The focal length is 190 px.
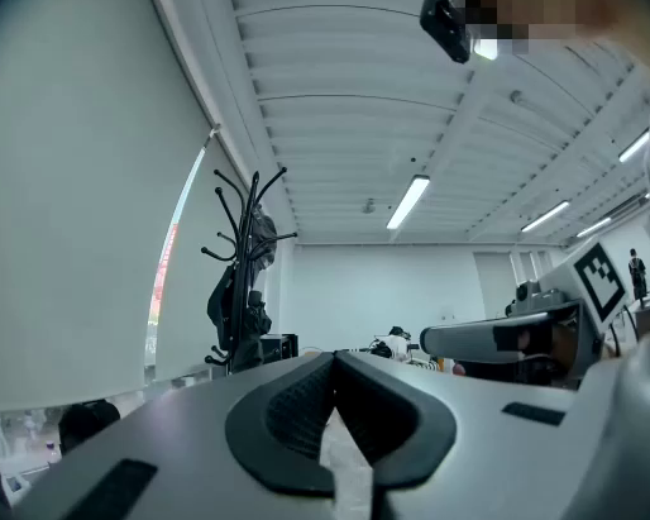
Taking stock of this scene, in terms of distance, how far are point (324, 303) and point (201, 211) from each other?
2.652 metres

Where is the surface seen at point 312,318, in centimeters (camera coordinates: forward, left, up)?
(337.6, 22.3, -105.9)

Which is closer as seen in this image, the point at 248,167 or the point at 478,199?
the point at 248,167

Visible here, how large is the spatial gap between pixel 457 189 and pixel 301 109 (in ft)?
7.722

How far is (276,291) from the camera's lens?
8.449ft

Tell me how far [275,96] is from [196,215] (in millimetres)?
1185

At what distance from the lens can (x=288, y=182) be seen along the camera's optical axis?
240.9 centimetres

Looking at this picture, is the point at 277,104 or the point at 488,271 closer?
the point at 277,104

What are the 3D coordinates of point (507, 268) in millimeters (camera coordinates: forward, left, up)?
(3567, -4481, -197)

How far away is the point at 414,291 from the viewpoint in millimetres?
3468

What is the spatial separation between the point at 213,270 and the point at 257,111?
4.678ft

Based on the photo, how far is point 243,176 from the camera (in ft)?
5.907

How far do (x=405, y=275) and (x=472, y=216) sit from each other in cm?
174.6

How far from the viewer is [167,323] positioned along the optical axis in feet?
2.902

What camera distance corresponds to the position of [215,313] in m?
0.543

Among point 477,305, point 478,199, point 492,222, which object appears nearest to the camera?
point 478,199

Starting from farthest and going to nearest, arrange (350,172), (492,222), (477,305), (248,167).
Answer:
(477,305), (492,222), (350,172), (248,167)

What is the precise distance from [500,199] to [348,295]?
3219mm

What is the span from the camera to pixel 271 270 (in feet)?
8.735

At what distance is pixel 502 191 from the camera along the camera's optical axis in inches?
89.00

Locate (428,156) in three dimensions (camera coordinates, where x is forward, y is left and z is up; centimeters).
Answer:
(189.7, -118.7, 121.9)

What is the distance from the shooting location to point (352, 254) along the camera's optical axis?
3770 millimetres

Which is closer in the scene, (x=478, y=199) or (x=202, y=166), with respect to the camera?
(x=202, y=166)
